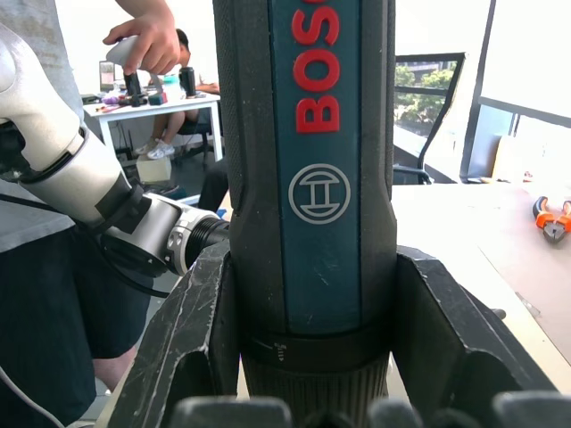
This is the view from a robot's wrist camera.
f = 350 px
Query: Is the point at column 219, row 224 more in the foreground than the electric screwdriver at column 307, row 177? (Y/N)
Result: N
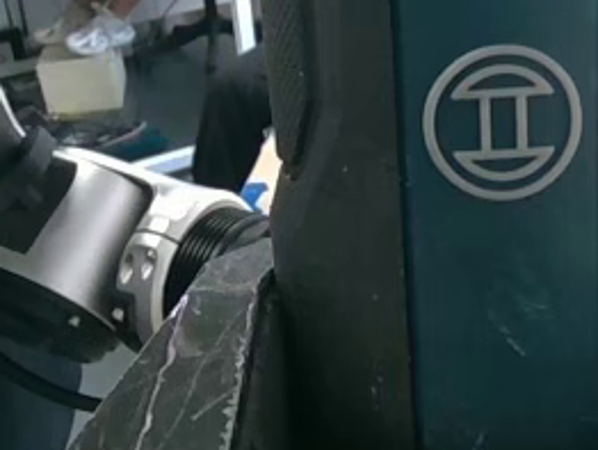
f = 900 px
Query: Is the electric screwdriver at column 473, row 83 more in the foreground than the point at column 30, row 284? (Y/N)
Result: Y
